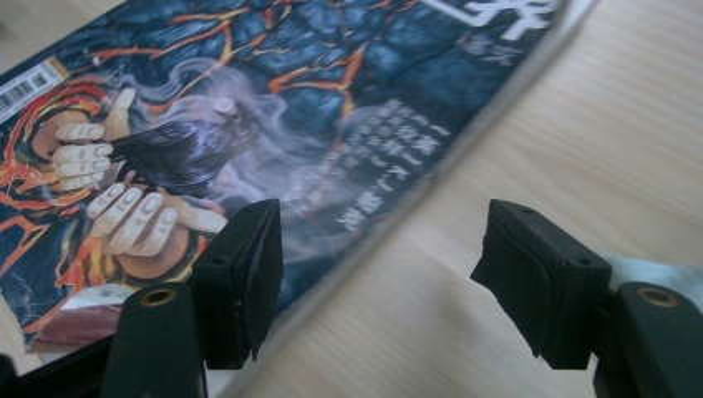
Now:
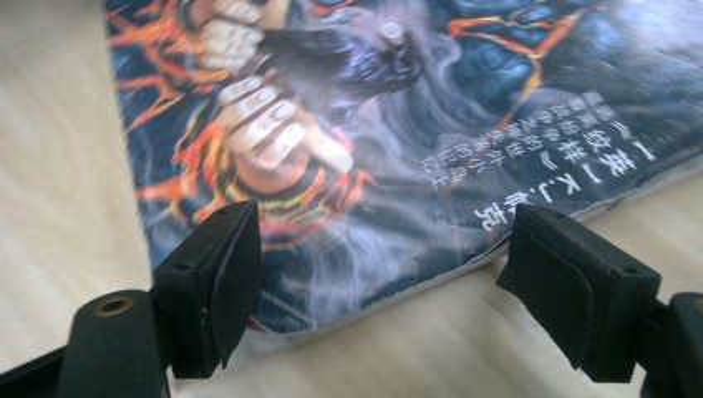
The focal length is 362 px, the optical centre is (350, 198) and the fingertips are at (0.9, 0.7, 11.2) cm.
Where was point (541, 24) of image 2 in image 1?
[339, 62]
